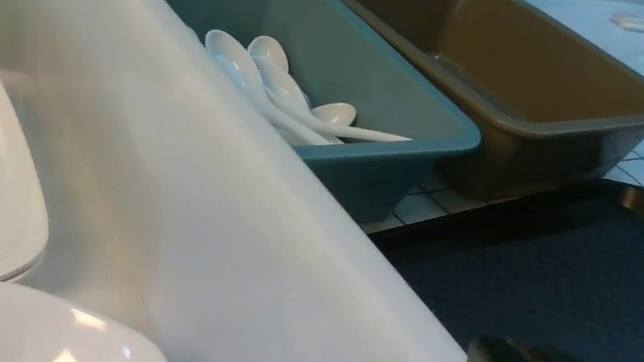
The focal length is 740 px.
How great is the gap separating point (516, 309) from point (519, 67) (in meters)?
0.351

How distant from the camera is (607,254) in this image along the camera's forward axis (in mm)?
597

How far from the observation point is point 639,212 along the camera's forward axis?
662 millimetres

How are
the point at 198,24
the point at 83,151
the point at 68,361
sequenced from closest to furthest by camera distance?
the point at 68,361 < the point at 83,151 < the point at 198,24

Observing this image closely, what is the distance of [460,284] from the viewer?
51.7 centimetres

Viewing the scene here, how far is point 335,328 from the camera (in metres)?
0.279

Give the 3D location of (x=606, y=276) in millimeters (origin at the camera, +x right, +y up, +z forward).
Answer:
(207, -71, 572)

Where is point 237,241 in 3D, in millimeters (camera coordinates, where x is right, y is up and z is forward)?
(-38, -27, 334)

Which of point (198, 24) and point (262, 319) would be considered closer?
point (262, 319)

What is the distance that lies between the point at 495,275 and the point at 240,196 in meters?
0.266

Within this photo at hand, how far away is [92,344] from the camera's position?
0.340 metres

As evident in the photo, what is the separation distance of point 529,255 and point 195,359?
0.294 m

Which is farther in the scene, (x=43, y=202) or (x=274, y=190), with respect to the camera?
(x=43, y=202)

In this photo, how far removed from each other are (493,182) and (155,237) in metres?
0.302

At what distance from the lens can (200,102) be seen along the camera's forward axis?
0.360 metres

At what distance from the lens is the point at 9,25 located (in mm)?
565

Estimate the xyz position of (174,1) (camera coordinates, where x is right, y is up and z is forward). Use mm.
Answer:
(-130, 159, 654)

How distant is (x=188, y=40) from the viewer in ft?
1.294

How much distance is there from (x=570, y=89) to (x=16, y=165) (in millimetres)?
524

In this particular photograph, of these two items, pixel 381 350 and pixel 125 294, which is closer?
pixel 381 350

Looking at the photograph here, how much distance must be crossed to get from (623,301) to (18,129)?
435 mm

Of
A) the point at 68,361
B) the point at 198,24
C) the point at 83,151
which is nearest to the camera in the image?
the point at 68,361

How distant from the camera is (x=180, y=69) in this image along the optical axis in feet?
1.238
